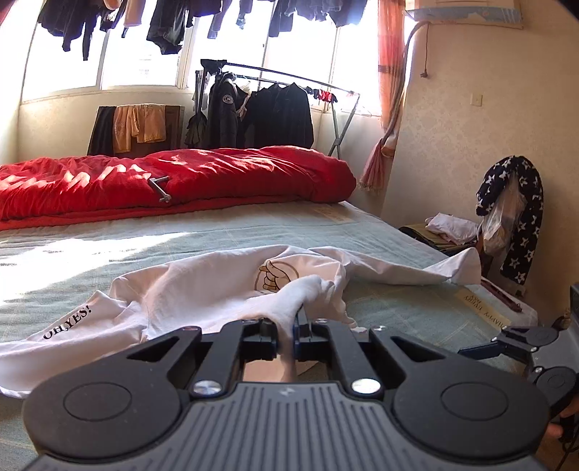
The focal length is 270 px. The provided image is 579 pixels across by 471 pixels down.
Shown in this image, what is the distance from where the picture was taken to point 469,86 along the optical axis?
4.129 feet

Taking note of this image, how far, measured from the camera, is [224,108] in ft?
4.71

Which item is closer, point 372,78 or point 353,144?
point 372,78

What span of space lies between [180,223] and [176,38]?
1.72m

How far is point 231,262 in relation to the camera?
1.455ft

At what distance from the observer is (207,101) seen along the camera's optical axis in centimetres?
180.5

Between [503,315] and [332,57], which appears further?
[332,57]

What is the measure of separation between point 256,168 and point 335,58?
2.56 meters

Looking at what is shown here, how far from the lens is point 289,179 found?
3.070ft

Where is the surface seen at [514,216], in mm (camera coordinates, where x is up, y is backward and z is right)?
(126, -867, 998)

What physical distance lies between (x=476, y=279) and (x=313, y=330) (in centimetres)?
61.3

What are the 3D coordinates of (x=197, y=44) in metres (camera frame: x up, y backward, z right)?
(1.835, -1.870, -0.821)

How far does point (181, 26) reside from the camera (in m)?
1.38

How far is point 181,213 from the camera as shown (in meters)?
0.75

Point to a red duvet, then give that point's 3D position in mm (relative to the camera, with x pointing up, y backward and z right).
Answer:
(174, 181), at (195, -768, -347)

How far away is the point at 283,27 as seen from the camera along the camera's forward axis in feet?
5.76

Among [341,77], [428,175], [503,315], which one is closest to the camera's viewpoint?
[503,315]

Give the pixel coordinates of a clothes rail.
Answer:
(283,73)

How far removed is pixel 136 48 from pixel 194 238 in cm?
226.0
